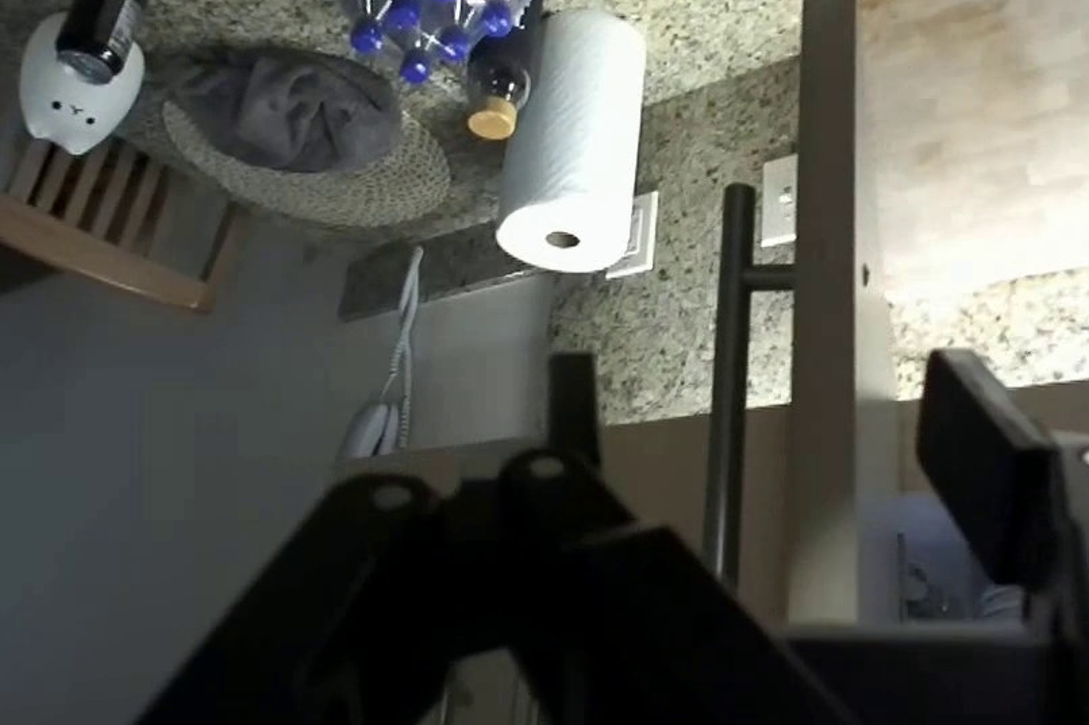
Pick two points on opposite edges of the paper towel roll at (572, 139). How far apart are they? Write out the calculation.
Actual span ≈ 30.3 cm
Endpoints: (559, 270), (585, 10)
Span in pixels = √((585 - 559)² + (270 - 10)²) = 261 px
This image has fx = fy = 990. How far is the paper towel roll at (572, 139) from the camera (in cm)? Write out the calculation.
Depth = focal length · actual span / span in pixels = 990 · 30.3 / 261 = 114.9 cm
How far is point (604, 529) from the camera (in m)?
0.105
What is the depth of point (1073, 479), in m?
0.121
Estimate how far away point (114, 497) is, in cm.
195.4
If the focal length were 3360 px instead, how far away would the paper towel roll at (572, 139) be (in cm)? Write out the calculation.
Depth = focal length · actual span / span in pixels = 3360 · 30.3 / 261 = 390.1 cm
